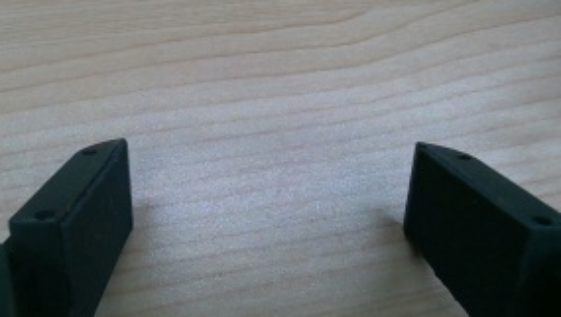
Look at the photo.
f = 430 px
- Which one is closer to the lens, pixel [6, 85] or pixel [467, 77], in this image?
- pixel [6, 85]
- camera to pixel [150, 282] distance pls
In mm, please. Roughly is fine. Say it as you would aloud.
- one hundred one millimetres
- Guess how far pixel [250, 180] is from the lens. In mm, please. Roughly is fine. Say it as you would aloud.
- one hundred seventeen millimetres
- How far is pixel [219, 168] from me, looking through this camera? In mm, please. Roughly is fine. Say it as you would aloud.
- one hundred seventeen millimetres
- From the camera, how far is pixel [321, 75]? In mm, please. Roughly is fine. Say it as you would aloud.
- one hundred thirty-five millimetres
